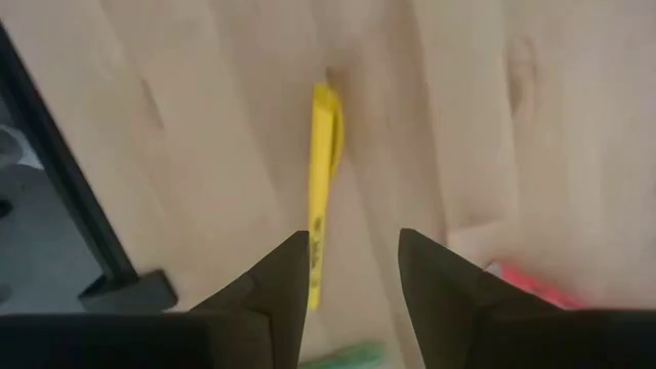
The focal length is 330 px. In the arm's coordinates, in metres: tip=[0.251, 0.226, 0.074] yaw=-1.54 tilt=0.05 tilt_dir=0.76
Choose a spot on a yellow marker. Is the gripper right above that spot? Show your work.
Yellow marker: pixel (323, 175)
Where the gripper would land: (348, 171)
Offset right in the image ≈ -0.014 m
Offset up in the image ≈ 0.000 m
Image right, in the arm's axes = (cos(yaw), sin(yaw)) = (cos(-1.54), sin(-1.54)) = (0.031, -1.000)
Image up, in the arm's axes = (-sin(yaw), cos(yaw)) = (1.000, 0.031)
Move = offset right · image right + offset up · image up = -0.014 · (0.031, -1.000) + 0.000 · (1.000, 0.031) = (0.000, 0.014) m
Goal = tip + move = (0.251, 0.226) + (0.000, 0.014) = (0.251, 0.240) m
Distance to move = √(0.000² + 0.014²) = 0.014 m
Lined up (within 0.02 m)? 0.014 < 0.02, so yes
